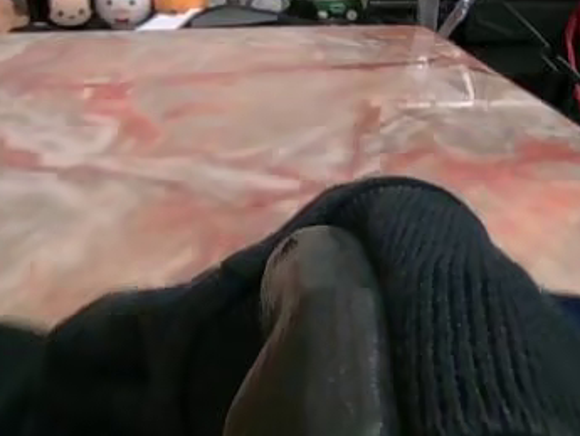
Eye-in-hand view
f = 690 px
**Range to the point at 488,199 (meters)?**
Roughly 0.404 m.

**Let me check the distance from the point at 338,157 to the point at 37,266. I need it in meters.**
About 0.202 m, straight-line.

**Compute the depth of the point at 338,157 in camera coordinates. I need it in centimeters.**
Approximately 44.9 cm.

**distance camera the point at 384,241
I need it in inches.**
The point at 384,241 sits about 3.3 in away.

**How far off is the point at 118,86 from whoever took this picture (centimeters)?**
I'd say 55.0 cm.

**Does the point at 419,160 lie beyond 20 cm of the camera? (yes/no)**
Yes

